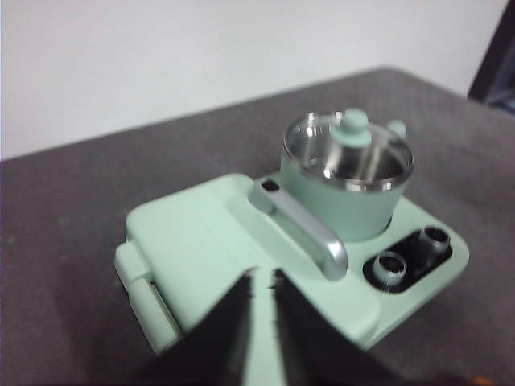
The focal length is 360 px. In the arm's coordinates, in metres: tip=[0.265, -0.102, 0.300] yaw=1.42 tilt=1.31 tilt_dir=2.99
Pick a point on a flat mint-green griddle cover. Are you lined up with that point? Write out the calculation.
Flat mint-green griddle cover: pixel (211, 251)
Going straight down, the gripper lands: below the image
Error right in the image ≈ -0.054 m
Error up in the image ≈ 0.188 m
Image right, in the arm's axes = (cos(yaw), sin(yaw)) = (cos(1.42), sin(1.42)) = (0.150, 0.989)
Image up, in the arm's axes = (-sin(yaw), cos(yaw)) = (-0.989, 0.150)
Move = error right · image right + error up · image up = -0.054 · (0.150, 0.989) + 0.188 · (-0.989, 0.150) = (-0.194, -0.025) m
New position = tip + move = (0.265, -0.102) + (-0.194, -0.025) = (0.071, -0.127) m
Distance to move = √((-0.194)² + (-0.025)²) = 0.196 m
Lined up (within 0.02 m)? 0.196 ≥ 0.02, so no
